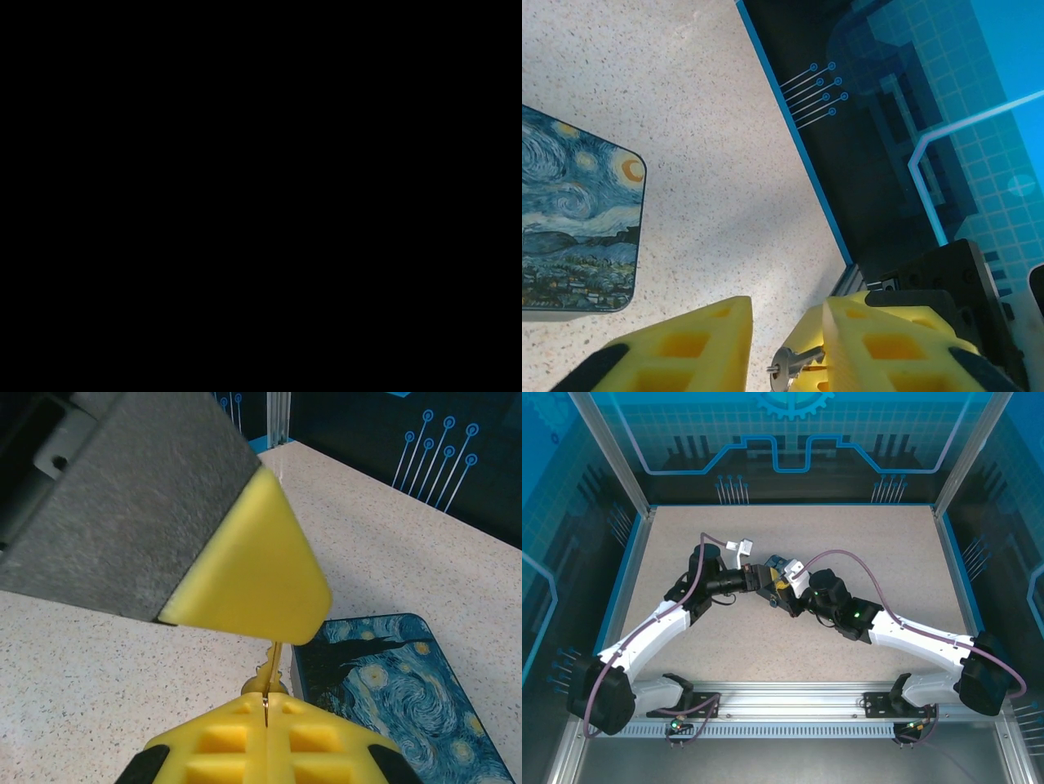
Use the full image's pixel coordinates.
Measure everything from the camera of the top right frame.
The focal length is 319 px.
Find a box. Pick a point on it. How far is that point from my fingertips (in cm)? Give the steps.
Where the fingertips would meet: pixel (786, 312), depth ~ 9.3 cm
Box: pixel (579, 221), depth ~ 21.4 cm
Forward = object depth - fingertip depth = 21.4 - 9.3 = 12.1 cm
Right of the fingertips ~ -14.0 cm
Down from the fingertips ~ -1.7 cm
Total distance = sqrt(forward**2 + right**2 + down**2) = sqrt(12.1**2 + (-14.0)**2 + (-1.7)**2) = 18.6 cm
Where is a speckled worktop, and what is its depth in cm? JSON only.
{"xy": [685, 98], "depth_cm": 46.4}
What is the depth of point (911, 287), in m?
0.17
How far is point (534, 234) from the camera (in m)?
0.19
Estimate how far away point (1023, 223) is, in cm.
62.5
